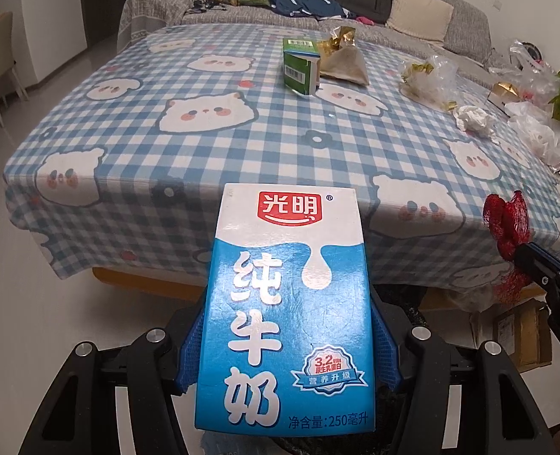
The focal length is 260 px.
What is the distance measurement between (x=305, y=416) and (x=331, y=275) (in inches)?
2.13

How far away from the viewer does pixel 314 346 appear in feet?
0.28

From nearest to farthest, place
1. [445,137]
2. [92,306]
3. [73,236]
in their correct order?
[73,236], [445,137], [92,306]

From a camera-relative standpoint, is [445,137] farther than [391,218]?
Yes

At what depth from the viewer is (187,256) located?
278mm

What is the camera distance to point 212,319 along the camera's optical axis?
88 millimetres

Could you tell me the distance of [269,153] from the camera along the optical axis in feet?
0.72

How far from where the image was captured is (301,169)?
0.692ft

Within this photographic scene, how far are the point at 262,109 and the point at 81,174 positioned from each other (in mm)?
195

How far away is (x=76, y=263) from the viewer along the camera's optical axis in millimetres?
297

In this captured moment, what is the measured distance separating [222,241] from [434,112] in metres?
0.39

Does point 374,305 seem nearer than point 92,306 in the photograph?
Yes

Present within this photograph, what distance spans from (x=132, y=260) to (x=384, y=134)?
1.117 ft

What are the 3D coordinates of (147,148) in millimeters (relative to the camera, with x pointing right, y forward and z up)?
(-122, 210, 71)

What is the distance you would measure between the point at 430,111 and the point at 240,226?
14.89 inches

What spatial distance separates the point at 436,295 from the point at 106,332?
773 mm

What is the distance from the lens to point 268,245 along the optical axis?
4.13 inches

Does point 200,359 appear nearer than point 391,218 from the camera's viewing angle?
Yes

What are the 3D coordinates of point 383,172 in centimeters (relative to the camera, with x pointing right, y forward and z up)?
(9.4, 22.2, 5.0)

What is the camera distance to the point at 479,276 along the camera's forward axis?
30.5 cm

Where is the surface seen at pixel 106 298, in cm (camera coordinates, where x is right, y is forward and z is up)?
(-45.5, 55.6, -18.8)

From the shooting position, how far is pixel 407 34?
3.523 ft

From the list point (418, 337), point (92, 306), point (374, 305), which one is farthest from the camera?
point (92, 306)
